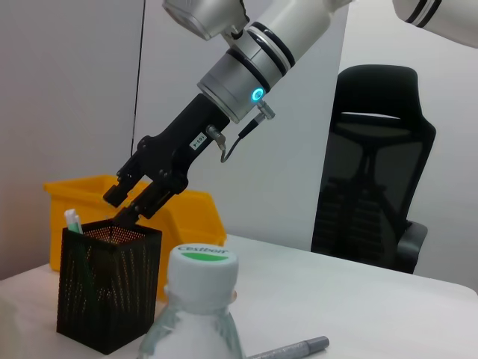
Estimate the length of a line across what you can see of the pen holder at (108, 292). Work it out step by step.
Physical size ≈ 9.6 cm
Edges: (59, 284), (156, 290)
Size in the image = √((156 - 59)² + (290 - 284)²) = 97 px
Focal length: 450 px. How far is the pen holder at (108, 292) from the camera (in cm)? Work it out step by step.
Depth = focal length × physical size / size in the image = 450 × 9.6 / 97 = 44.5 cm
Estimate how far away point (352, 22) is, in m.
2.122
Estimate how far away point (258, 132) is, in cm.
91.1
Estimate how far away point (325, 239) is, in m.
1.808
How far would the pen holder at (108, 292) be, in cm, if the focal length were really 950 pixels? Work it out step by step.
Depth = focal length × physical size / size in the image = 950 × 9.6 / 97 = 94.0 cm
